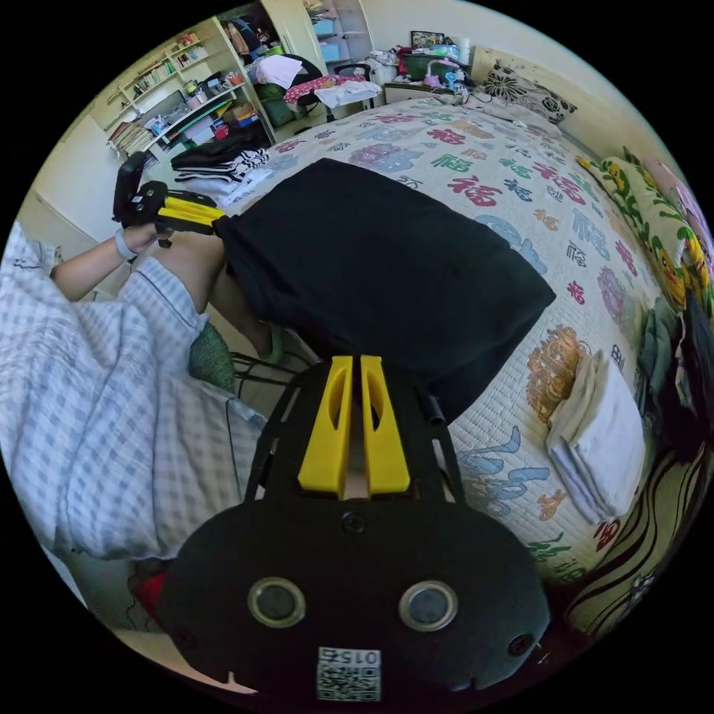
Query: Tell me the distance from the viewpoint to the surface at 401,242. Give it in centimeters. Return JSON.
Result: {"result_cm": 26.7}
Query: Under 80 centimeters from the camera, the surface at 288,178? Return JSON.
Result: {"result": true}
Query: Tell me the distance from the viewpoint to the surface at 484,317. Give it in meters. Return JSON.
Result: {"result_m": 0.226}
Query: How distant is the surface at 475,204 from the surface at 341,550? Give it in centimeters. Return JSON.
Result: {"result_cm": 46.5}
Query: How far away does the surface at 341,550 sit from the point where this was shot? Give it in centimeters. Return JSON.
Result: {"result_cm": 3.8}
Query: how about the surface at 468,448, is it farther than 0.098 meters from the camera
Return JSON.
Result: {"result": true}
